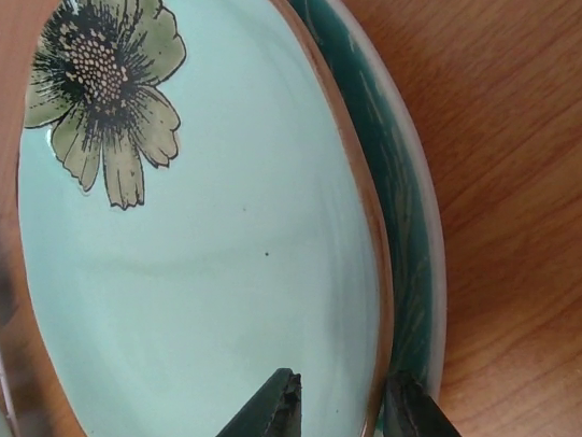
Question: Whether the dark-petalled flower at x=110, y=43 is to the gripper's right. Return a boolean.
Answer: false

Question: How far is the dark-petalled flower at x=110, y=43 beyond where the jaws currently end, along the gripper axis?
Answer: 9.4 centimeters or so.

